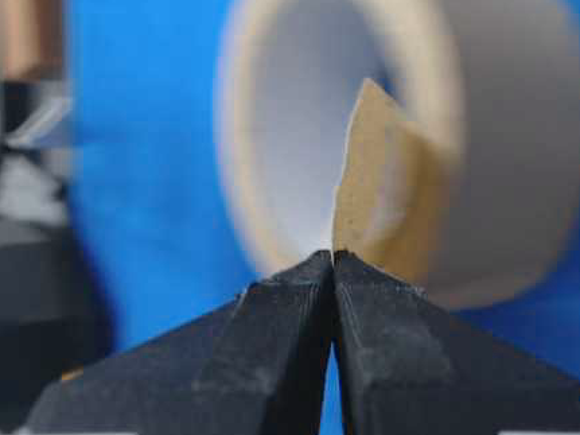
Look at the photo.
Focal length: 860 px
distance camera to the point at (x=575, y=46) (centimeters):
20
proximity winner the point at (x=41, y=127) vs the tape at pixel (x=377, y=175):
tape at pixel (x=377, y=175)
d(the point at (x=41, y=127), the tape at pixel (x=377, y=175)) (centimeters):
31
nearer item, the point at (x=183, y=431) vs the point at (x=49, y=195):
point at (x=183, y=431)
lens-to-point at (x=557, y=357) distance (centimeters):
21
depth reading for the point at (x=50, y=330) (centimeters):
47
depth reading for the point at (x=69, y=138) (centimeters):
46
